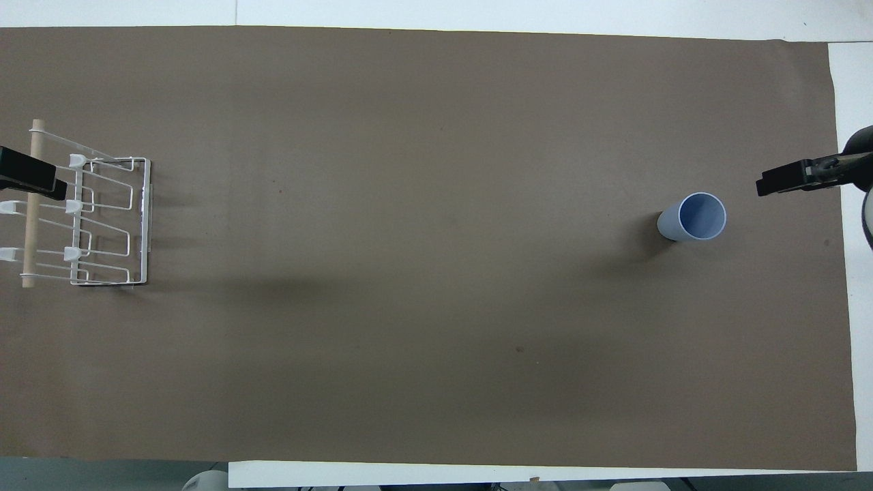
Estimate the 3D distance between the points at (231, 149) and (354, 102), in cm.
24.4
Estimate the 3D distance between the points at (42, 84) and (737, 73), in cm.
132.0
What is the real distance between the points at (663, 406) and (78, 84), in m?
1.241
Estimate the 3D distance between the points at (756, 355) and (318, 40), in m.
0.995
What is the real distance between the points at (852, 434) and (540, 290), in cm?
60.0
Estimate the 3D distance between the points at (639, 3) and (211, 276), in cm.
95.7
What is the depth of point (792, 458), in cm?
81.8
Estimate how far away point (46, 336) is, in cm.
83.4
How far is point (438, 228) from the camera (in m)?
0.853
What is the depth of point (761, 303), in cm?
84.5
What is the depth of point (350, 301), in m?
0.842
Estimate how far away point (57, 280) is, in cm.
84.1
